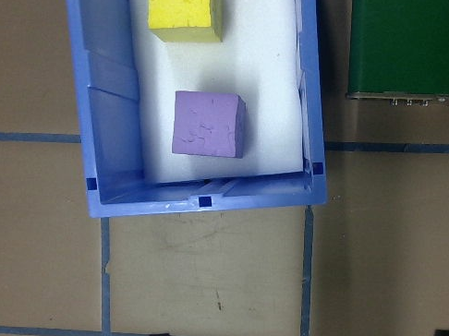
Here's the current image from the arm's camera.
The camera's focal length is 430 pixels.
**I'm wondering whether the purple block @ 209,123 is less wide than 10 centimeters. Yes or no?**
yes

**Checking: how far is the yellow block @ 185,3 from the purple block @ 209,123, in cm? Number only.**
10.8

